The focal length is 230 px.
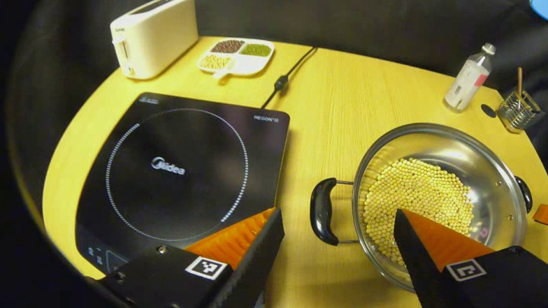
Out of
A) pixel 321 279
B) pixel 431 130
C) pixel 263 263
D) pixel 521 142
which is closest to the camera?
pixel 263 263

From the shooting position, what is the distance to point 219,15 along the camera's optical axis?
47.6 cm

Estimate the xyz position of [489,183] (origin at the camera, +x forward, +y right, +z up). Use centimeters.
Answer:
(21.5, 30.8, -6.9)

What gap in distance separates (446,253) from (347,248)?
18.3 cm

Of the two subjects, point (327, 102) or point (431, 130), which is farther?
point (327, 102)

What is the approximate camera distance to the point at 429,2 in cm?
29.0

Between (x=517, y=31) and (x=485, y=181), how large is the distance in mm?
506

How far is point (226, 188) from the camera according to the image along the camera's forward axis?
0.242 meters

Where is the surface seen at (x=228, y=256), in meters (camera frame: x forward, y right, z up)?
(0.102, -0.027, -0.059)

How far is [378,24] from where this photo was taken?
39.5 centimetres

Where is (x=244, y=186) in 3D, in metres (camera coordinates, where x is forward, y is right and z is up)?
(0.245, -0.034, -0.040)

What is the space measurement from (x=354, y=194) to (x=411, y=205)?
0.392 feet

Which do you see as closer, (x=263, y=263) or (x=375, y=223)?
(x=263, y=263)

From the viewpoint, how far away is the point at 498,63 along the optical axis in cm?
33.5

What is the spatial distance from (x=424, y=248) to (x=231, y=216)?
0.182 metres

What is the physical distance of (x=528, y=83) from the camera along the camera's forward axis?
304 millimetres

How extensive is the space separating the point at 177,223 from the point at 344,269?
0.195 metres

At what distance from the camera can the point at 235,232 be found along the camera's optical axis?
12.6 centimetres

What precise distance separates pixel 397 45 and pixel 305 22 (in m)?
0.245

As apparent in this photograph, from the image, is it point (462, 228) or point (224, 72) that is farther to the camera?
point (224, 72)

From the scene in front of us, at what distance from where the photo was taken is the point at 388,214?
0.255 metres

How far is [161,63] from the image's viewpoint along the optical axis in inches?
16.30

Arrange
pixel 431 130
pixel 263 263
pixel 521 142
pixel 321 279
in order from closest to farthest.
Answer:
pixel 263 263 → pixel 321 279 → pixel 431 130 → pixel 521 142
